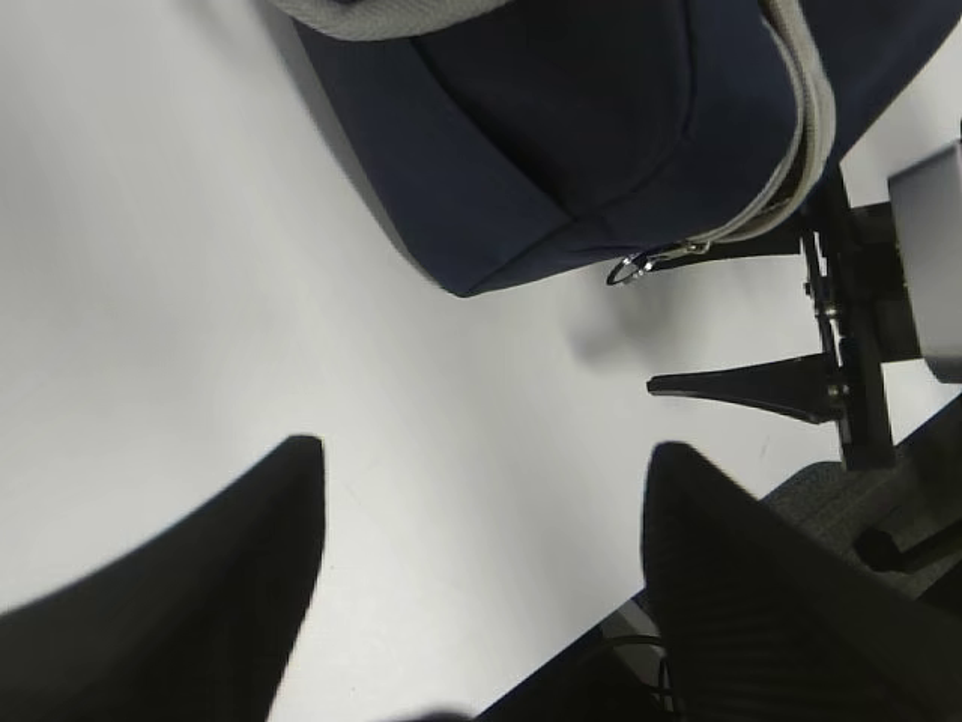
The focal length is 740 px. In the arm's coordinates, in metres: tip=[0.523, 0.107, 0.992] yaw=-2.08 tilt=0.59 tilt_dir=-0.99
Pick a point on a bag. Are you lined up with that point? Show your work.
Bag: at (556, 136)
Going straight down, the gripper lands at: (343, 483)
Gap right in the image ≈ 0.042 m
Gap up in the image ≈ 0.107 m
Image right, in the arm's axes = (cos(yaw), sin(yaw)) = (cos(-2.08), sin(-2.08)) = (-0.487, -0.873)
Image up, in the arm's axes = (-sin(yaw), cos(yaw)) = (0.873, -0.487)
Move = gap right × image right + gap up × image up = 0.042 × (-0.487, -0.873) + 0.107 × (0.873, -0.487) = (0.073, -0.089) m
Goal = tip + move = (0.523, 0.107) + (0.073, -0.089) = (0.596, 0.018) m
Distance to move = √(0.073² + (-0.089)²) = 0.115 m
Lined up (within 0.02 m)? 0.115 ≥ 0.02, so no
